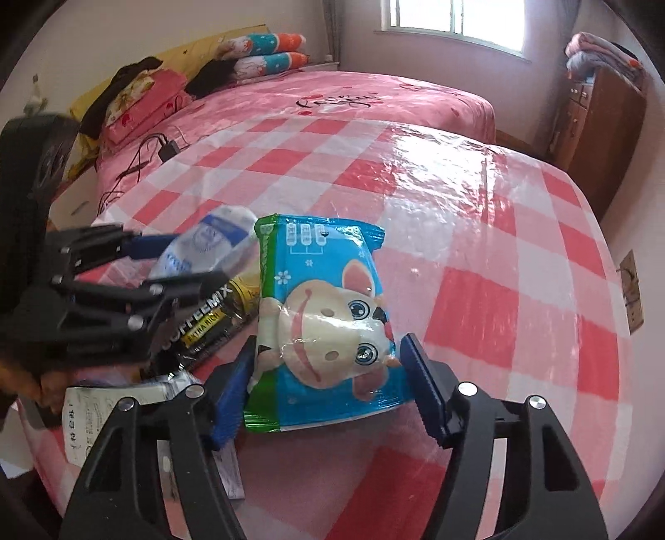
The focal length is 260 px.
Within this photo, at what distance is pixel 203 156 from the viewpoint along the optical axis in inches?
12.29

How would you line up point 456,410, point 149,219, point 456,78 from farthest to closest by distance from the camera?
point 456,78, point 149,219, point 456,410

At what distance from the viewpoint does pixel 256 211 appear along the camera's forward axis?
0.21m

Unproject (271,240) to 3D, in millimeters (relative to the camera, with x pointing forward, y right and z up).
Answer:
(123, -31, 17)

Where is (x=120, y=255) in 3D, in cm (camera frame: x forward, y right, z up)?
(13.5, -15.3, 1.4)

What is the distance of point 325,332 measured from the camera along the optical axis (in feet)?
0.33

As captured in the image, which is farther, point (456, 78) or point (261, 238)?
point (456, 78)

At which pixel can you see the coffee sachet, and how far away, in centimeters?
[208, 324], 12.7 centimeters

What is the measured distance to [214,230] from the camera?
6.24 inches

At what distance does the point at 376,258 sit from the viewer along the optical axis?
16.5cm

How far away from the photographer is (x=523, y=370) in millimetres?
108

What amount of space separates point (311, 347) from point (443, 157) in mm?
261

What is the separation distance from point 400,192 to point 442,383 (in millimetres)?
173

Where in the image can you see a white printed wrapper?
[87, 416]

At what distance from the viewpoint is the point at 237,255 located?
153mm

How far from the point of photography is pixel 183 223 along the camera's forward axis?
21.1 centimetres

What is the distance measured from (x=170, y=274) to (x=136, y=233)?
1.97 inches

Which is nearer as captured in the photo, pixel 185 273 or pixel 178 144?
pixel 185 273

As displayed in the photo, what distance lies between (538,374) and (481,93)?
2496 millimetres
